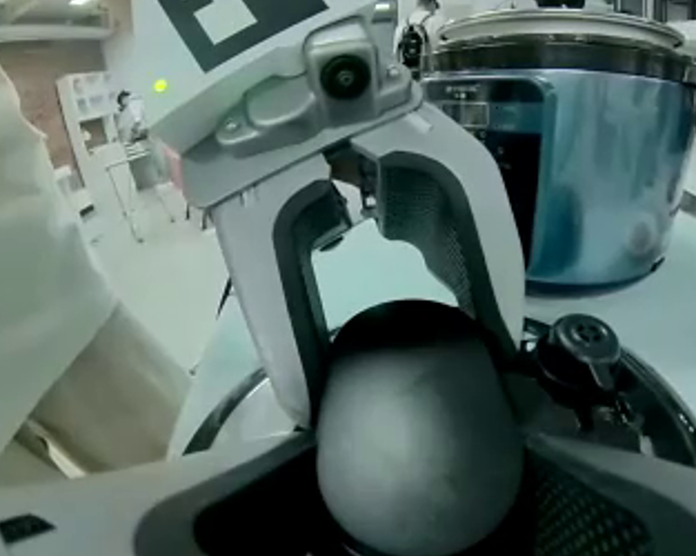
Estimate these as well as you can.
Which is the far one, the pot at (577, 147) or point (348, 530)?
That's the pot at (577, 147).

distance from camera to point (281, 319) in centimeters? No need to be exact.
Roughly 12 cm from the viewpoint.

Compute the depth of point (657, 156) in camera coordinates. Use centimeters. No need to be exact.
Roughly 16 cm.

